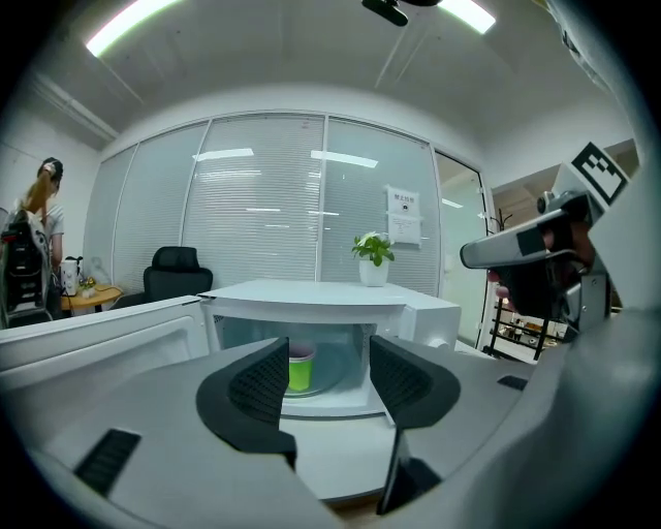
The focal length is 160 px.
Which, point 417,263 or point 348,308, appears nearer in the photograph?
point 348,308

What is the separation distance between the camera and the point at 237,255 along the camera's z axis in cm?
105.0

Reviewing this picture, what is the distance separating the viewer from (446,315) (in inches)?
8.31

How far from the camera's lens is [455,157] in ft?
4.61

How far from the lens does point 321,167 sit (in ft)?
3.75

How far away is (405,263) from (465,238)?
0.95 meters

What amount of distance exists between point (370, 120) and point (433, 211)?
1.10 meters

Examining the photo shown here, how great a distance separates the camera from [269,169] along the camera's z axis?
108.3 centimetres

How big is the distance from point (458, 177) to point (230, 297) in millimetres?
2360

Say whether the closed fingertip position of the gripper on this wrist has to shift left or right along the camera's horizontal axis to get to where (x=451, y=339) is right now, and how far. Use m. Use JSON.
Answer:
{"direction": "right", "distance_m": 0.197}

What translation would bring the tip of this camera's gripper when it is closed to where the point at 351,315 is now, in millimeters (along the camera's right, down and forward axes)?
(23, 31, 126)

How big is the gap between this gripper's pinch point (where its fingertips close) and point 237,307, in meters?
0.20

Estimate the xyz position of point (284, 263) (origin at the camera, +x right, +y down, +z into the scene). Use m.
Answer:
(-0.344, 0.017, 1.105)

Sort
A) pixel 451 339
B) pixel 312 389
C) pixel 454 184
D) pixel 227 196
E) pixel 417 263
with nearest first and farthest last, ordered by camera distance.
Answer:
pixel 451 339, pixel 312 389, pixel 227 196, pixel 417 263, pixel 454 184

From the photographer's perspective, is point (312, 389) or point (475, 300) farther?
point (475, 300)

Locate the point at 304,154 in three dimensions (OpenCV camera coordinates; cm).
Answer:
(-22.7, -88.2, 112.5)

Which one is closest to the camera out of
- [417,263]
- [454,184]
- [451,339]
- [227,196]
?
[451,339]

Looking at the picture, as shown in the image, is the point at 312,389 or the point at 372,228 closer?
the point at 312,389

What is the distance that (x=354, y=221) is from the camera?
3.898 feet

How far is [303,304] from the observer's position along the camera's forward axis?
23.0cm

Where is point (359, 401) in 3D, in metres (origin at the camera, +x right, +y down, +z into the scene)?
(0.057, 0.287, 0.253)

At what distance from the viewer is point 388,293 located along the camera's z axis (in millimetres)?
314

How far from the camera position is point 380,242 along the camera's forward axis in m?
0.39

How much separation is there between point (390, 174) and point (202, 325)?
156.1 centimetres

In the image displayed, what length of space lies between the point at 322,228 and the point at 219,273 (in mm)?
856

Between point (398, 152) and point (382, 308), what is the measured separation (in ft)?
5.35

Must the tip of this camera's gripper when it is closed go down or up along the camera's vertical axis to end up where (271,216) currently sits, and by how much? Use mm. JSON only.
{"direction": "up", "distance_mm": 389}
